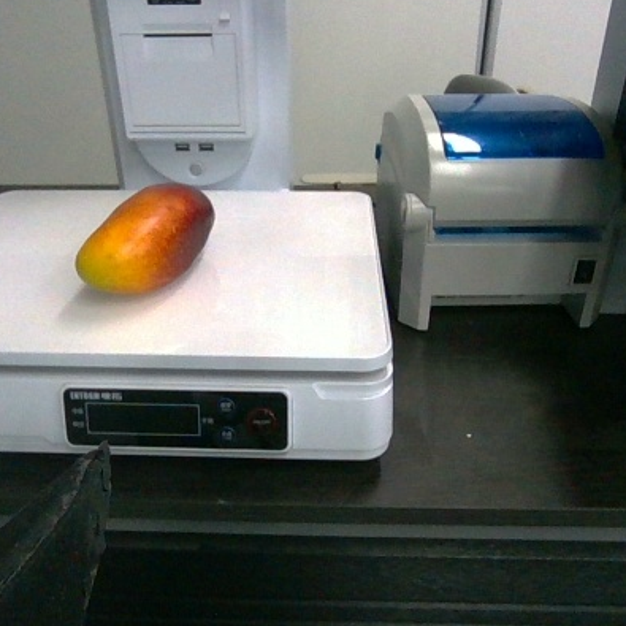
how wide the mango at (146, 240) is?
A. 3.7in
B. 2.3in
B. 2.3in
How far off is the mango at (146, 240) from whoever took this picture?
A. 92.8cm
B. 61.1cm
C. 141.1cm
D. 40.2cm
D. 40.2cm
